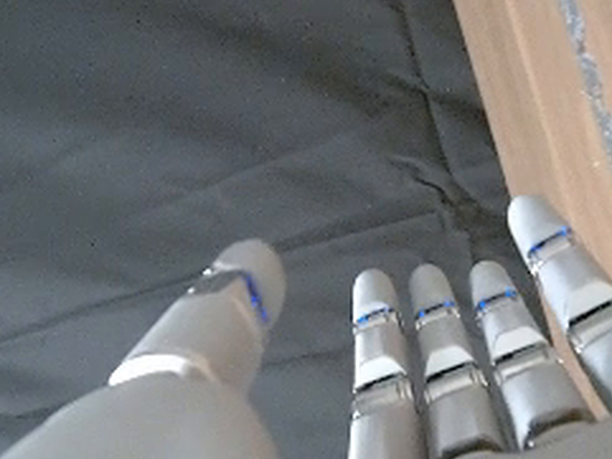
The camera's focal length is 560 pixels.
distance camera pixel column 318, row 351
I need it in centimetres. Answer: 58 cm
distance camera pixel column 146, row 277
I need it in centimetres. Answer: 65 cm
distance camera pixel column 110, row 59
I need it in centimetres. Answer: 72 cm
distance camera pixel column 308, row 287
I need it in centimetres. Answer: 60 cm
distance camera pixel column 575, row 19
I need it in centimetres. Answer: 30 cm
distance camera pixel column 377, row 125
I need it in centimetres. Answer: 62 cm
